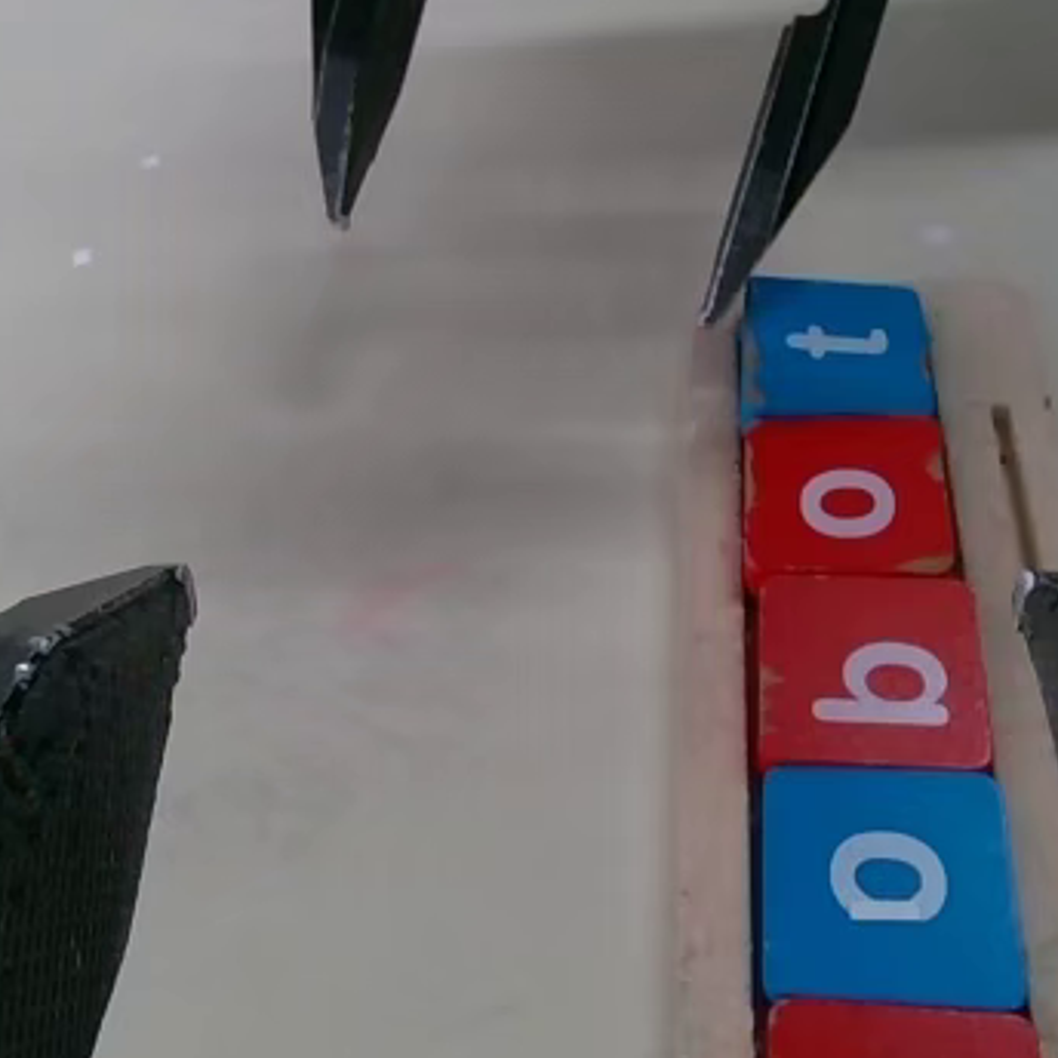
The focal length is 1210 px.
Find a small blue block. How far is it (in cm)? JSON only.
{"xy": [887, 884], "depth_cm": 15.0}
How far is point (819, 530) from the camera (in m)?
0.185
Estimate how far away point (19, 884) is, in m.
0.069
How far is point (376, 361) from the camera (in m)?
0.237
